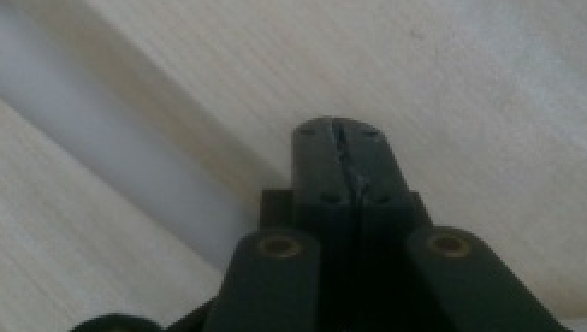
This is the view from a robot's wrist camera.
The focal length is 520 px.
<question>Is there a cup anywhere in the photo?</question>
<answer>No, there isn't.</answer>
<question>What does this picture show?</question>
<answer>A black gripper with its jaws closed is seen over a pale, wood-grained surface with a blurry whitish strip running diagonally across the left side.</answer>
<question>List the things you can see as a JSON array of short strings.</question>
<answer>["black gripper", "pale wood-grained surface", "whitish diagonal strip"]</answer>
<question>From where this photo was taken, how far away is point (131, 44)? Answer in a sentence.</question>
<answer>I'd estimate 0.120 meters.</answer>
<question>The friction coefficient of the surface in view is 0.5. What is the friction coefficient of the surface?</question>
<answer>It is 0.5.</answer>
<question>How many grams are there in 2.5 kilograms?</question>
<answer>There are 2,500 grams in 2.5 kilograms.</answer>
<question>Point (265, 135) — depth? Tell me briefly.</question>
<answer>Roughly 0.121 meters from the viewpoint.</answer>
